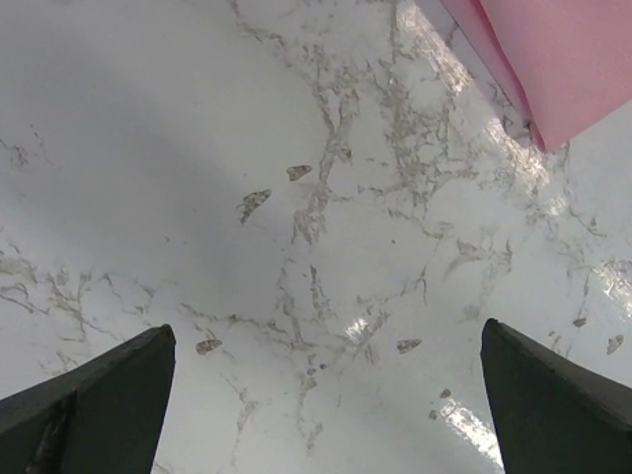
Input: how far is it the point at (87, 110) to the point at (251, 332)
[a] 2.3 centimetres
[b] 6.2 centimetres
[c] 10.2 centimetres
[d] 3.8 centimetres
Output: c
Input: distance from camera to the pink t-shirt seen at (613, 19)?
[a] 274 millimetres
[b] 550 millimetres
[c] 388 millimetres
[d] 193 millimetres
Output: d
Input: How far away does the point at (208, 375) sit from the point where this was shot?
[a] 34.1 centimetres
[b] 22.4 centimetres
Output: b
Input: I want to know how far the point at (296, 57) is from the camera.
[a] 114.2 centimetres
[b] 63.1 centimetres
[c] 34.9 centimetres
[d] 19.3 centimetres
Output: d
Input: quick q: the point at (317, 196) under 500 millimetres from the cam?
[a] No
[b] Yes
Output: b
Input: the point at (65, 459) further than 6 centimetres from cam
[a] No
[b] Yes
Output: b
